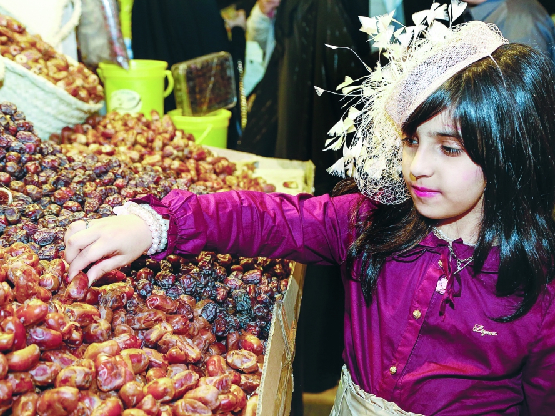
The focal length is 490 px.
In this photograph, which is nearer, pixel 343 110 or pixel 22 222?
pixel 22 222

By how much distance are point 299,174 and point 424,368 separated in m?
1.34

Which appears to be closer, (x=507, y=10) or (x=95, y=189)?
(x=95, y=189)

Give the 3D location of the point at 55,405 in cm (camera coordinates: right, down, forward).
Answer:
(-38, 34, 84)

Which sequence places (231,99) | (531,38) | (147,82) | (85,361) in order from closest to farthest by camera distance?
(85,361) < (531,38) < (147,82) < (231,99)

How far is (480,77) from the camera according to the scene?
106cm

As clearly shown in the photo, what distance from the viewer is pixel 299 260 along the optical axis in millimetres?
1467

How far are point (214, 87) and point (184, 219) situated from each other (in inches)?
80.5

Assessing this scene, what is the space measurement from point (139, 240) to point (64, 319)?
284mm

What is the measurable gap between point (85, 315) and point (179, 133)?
1462mm

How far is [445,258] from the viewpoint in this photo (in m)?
1.22

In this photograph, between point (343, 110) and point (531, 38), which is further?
point (343, 110)

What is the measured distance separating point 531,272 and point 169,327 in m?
0.86

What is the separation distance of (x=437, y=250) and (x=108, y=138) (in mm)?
1622

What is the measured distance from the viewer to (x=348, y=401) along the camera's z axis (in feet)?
4.64

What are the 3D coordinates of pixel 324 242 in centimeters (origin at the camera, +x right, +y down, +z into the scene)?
(14, 10, 143)

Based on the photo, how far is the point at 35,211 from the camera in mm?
1439

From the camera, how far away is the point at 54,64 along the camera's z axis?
2.22m

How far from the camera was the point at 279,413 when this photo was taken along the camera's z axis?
1.17m

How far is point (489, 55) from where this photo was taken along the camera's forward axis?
1.07 meters

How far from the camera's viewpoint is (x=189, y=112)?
301cm

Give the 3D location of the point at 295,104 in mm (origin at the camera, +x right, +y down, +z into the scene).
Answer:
(126, -705, 3344)

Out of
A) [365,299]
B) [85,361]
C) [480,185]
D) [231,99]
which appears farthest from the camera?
[231,99]
